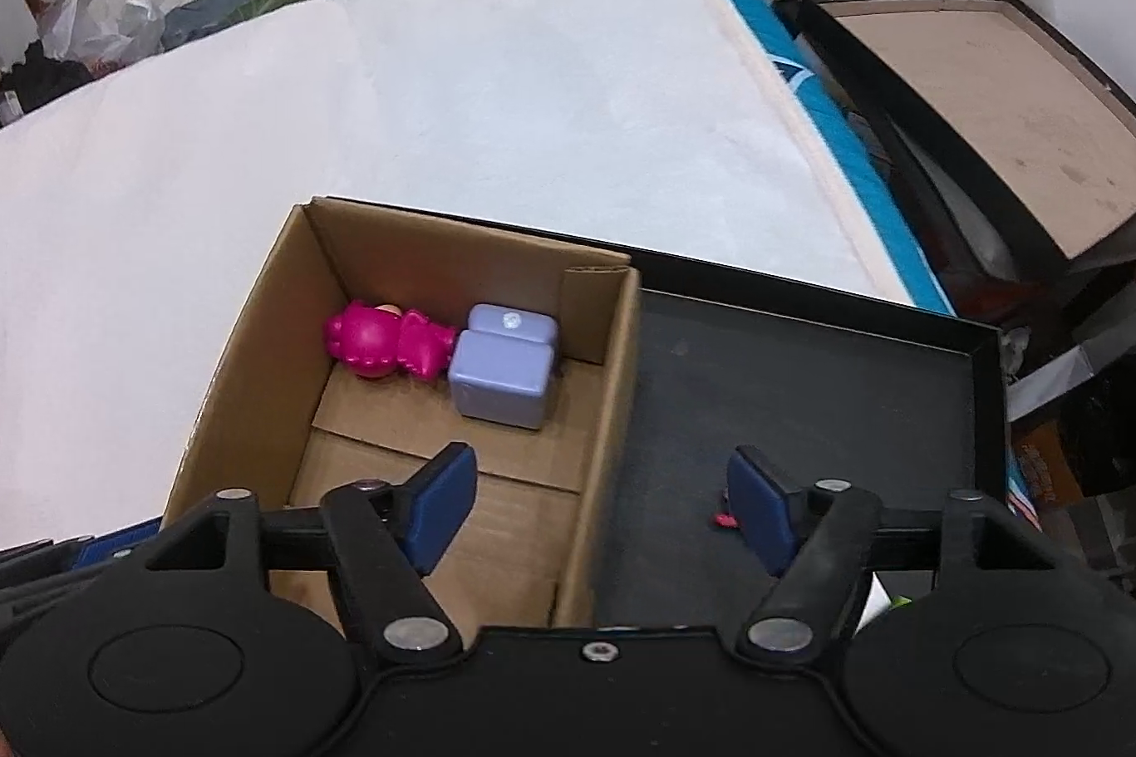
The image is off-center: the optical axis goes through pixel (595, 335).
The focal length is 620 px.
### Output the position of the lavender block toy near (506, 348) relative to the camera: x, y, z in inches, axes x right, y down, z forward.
[-1.6, 0.7, 10.4]

